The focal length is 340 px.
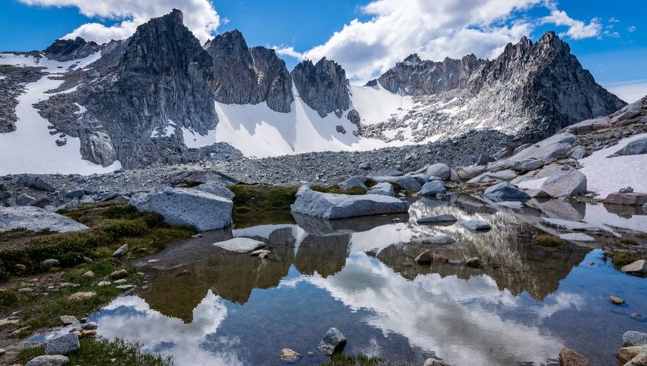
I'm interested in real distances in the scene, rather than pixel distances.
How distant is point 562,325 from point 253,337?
23.7 ft

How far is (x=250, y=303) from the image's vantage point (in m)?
9.75

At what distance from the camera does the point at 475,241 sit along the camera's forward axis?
16328 mm

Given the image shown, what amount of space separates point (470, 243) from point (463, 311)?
807 cm

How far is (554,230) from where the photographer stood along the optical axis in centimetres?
1856

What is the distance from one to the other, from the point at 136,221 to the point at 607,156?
45.7 metres

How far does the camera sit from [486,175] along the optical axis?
1801 inches

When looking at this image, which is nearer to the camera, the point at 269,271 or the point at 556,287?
the point at 556,287

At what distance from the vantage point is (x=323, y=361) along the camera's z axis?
22.2ft

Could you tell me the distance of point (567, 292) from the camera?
1002cm

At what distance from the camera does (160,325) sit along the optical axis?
8.43 meters

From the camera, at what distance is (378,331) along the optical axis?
309 inches

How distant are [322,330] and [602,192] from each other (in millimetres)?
34290

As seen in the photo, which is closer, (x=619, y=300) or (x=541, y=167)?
(x=619, y=300)

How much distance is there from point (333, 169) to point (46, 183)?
38.4 metres

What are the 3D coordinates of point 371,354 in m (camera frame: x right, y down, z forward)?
(0.97, 3.50, 6.95)

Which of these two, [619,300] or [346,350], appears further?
[619,300]

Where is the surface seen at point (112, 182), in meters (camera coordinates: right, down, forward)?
(-29.75, -0.11, 47.91)

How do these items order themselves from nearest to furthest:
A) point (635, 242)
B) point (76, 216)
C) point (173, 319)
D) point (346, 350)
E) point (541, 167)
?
1. point (346, 350)
2. point (173, 319)
3. point (635, 242)
4. point (76, 216)
5. point (541, 167)

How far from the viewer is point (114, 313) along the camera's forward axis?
907 cm

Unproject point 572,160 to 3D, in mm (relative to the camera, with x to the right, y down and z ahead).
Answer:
(29711, -2730, 40656)

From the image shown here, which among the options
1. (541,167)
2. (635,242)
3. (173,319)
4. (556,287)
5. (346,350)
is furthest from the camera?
(541,167)

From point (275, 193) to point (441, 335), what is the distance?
80.6 ft
